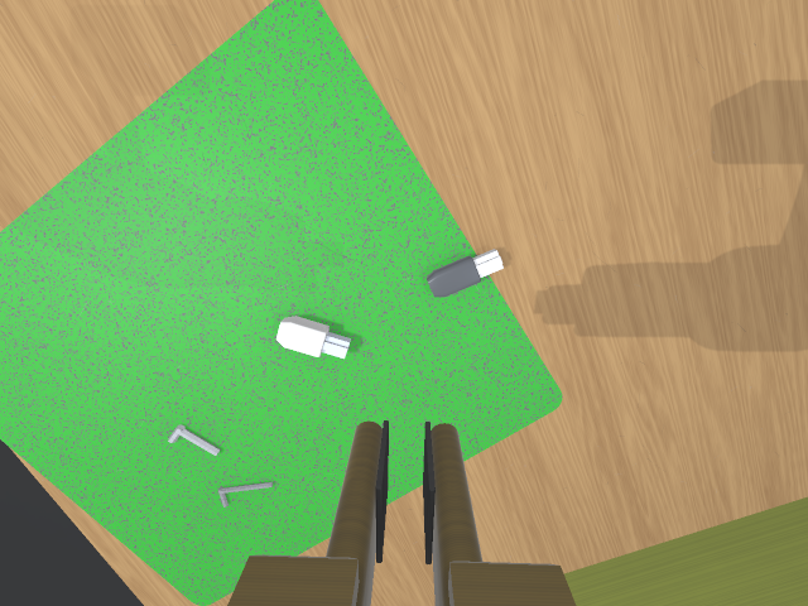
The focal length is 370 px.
For the next grasp on the hex key seen at (x=240, y=489), shift left or shift right?
Answer:
left
The gripper must shift which way to line up with the plug seen at (x=311, y=337), left or right?
Answer:
left
For alignment with the hex key seen at (x=192, y=439), is a left correction of the hand required? (yes/no)
Answer:
yes
For a straight-on approach to the plug seen at (x=463, y=273), what lateral and vertical repositioning does the gripper need first (centimetres)? A rough figure will do. Spell it out.
Answer:
right three centimetres, up three centimetres
Distance the end effector must still advance to draw even with the hex key seen at (x=240, y=489) (centimetres)? A rough figure will do. Spell it out.
Answer:
twelve centimetres
If I'm looking through this camera, how far away is the plug seen at (x=463, y=273) (centimetres)? A rough figure will do. Spell it out.
Answer:
twenty-two centimetres
